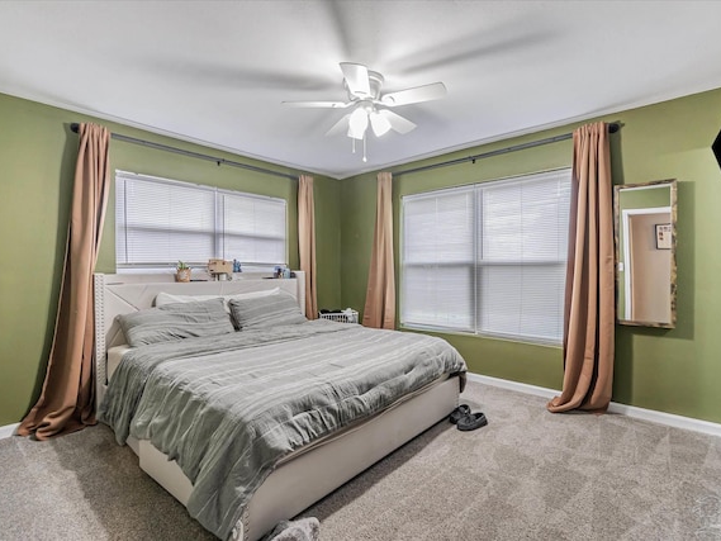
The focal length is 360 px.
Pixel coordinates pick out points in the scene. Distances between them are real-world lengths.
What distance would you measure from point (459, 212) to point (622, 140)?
5.25 feet

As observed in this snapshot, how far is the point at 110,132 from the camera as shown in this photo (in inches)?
125

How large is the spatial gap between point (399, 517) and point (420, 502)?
170 millimetres

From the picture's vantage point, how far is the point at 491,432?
2733 millimetres

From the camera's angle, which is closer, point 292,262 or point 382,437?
point 382,437

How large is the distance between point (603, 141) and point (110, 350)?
176 inches

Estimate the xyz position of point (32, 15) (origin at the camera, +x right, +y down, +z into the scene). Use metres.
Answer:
(-1.76, -1.36, 1.91)

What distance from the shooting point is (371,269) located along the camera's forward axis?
187 inches

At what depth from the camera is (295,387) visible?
6.30 ft

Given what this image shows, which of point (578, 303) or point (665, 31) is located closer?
point (665, 31)

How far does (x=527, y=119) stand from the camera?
131 inches

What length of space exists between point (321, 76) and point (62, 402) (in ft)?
10.4

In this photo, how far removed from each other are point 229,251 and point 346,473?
285 cm

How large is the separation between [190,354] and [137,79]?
6.56ft

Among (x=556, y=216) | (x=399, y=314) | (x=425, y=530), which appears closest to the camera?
(x=425, y=530)

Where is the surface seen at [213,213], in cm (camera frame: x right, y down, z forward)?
(-163, -63, 395)

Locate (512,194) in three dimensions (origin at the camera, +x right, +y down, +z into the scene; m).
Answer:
(1.59, -0.80, 3.74)

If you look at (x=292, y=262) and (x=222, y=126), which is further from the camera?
(x=292, y=262)

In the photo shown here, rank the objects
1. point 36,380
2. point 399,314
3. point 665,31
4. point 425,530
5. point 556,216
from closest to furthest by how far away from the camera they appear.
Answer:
1. point 425,530
2. point 665,31
3. point 36,380
4. point 556,216
5. point 399,314

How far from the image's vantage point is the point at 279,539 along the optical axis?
5.05 ft

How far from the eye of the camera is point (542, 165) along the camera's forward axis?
3522 millimetres

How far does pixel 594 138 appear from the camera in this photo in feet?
10.2

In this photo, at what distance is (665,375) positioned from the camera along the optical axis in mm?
2888
